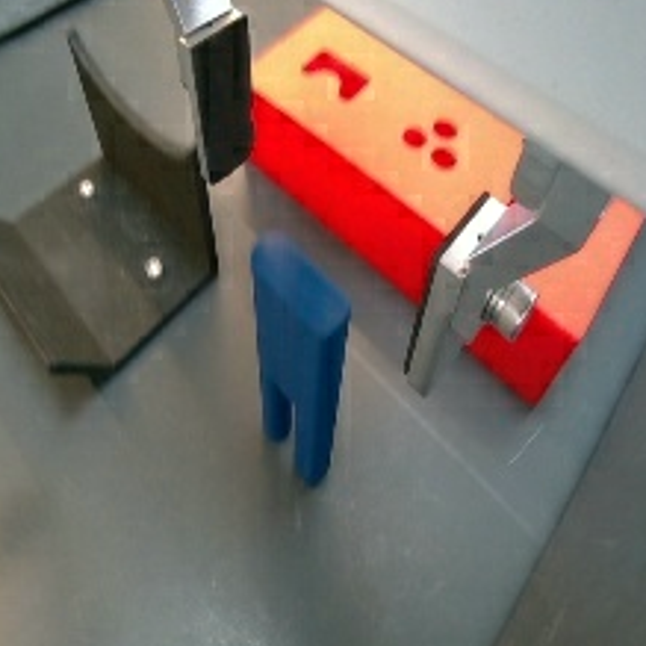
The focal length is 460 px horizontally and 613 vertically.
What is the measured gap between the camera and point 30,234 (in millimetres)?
283

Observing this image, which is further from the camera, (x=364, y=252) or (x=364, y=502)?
(x=364, y=252)

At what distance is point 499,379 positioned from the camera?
0.262 m

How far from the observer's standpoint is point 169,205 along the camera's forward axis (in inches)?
10.79

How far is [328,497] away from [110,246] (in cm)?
17.8

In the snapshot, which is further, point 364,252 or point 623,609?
point 364,252

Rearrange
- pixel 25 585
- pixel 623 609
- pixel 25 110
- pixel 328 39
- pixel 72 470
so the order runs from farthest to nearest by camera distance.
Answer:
1. pixel 25 110
2. pixel 328 39
3. pixel 72 470
4. pixel 25 585
5. pixel 623 609

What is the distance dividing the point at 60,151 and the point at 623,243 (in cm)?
36.4

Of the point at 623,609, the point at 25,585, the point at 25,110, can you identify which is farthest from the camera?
the point at 25,110

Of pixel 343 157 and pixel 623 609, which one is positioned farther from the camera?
pixel 343 157

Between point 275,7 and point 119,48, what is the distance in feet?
0.474

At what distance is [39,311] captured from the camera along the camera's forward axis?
23.5 centimetres

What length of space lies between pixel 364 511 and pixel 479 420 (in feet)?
0.245

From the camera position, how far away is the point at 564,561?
0.671 feet

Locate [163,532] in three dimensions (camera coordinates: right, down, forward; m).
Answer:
(-0.076, 0.075, 0.214)

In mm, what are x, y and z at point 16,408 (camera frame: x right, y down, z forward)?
(-166, 35, 238)

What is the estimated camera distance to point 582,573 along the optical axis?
0.197 metres

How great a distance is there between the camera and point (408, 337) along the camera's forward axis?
0.272 metres

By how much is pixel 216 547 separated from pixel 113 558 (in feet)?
0.159

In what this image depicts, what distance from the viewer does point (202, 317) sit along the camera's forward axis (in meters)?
0.271

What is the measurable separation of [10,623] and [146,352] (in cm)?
11.6

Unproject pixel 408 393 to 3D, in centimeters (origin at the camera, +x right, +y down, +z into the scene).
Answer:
(4.7, 2.9, 25.5)

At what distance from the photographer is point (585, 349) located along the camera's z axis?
274 millimetres
